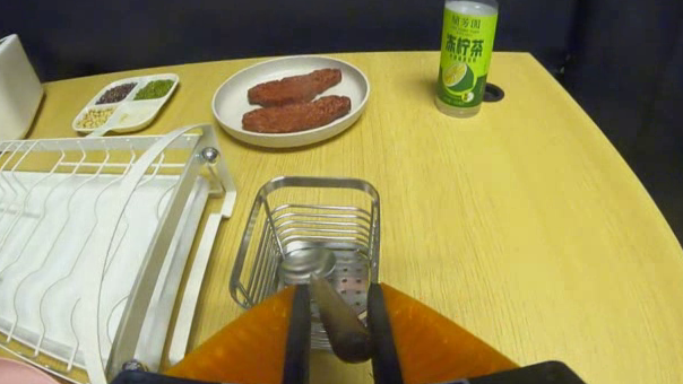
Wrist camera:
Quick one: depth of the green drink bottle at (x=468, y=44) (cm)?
roughly 33.9 cm
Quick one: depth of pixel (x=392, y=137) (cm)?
roughly 38.3 cm
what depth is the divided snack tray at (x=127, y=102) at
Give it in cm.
roughly 45.0 cm
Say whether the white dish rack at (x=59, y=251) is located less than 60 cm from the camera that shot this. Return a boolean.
true
